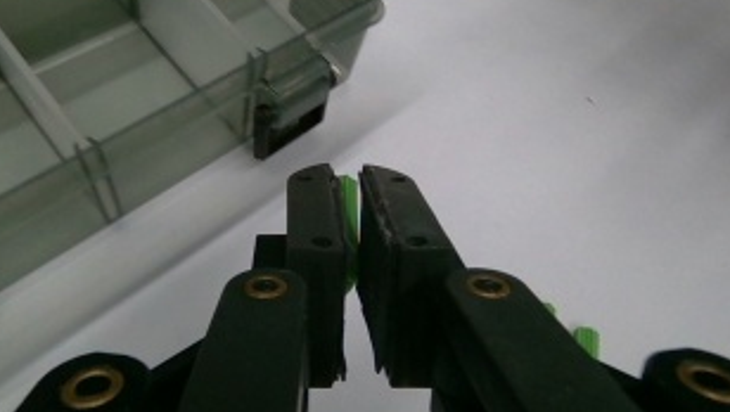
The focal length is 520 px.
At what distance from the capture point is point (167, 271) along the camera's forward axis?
143mm

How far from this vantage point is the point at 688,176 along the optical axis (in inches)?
8.41

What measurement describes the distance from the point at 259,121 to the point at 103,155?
45mm

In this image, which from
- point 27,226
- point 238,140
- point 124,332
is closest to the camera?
point 27,226

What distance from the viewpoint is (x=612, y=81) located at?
0.23 meters

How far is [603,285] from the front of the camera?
18.0 cm

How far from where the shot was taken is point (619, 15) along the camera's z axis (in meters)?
0.25

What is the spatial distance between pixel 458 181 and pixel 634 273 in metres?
0.07

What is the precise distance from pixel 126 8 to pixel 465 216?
5.33 inches

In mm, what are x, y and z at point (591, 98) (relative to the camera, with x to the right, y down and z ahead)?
(91, -44, 219)

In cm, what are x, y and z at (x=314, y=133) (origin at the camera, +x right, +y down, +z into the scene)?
(-1.8, -2.5, 17.7)

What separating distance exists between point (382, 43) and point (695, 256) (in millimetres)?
138

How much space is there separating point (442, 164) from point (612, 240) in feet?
0.21

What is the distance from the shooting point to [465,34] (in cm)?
21.8

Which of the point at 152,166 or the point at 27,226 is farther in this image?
the point at 152,166

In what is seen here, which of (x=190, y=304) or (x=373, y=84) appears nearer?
(x=190, y=304)

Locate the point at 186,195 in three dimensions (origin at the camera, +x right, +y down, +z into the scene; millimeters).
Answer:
(-55, -3, 154)

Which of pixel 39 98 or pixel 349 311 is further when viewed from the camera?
pixel 349 311

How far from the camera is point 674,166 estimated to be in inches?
8.42

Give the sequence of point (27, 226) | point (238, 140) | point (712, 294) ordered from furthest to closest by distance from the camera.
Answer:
point (712, 294) > point (238, 140) > point (27, 226)

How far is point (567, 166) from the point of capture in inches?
7.86

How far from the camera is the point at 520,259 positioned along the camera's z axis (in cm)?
17.6

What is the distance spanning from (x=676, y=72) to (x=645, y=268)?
0.10 metres
